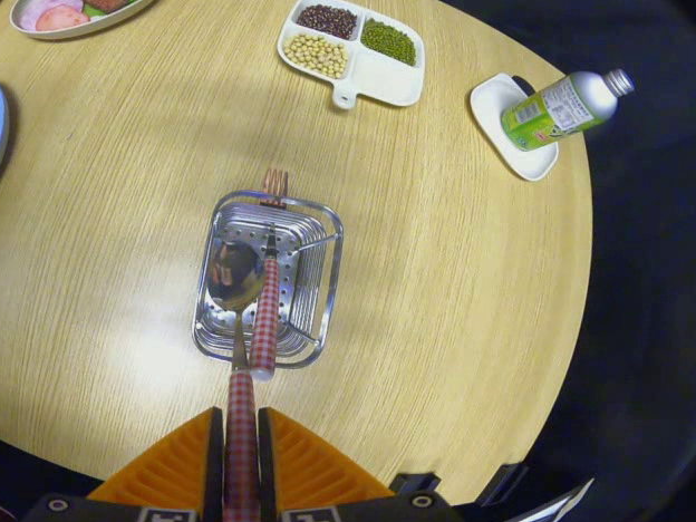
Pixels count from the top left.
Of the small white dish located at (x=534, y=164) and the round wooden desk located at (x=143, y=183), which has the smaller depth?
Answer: The round wooden desk
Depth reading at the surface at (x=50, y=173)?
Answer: 0.224 m
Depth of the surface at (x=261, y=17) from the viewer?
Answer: 0.305 m
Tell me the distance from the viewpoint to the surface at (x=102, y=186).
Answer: 0.242 m
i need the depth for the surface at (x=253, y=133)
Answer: 0.291 m
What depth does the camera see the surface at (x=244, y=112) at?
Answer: 0.290 m
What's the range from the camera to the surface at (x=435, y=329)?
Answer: 0.336 m
